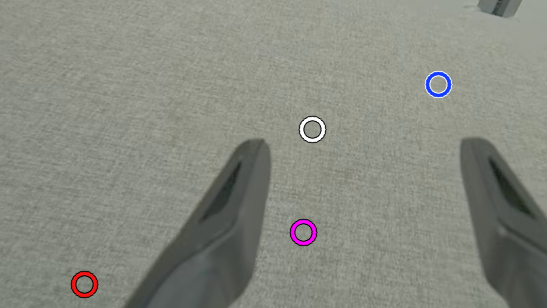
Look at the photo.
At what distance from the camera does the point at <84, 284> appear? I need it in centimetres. 17.4
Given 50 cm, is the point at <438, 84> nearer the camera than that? yes
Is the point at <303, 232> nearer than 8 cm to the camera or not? no
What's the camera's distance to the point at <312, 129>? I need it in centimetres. 23.7
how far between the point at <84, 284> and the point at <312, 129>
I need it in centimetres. 11.5
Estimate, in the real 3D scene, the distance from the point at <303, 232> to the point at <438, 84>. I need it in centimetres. 14.5
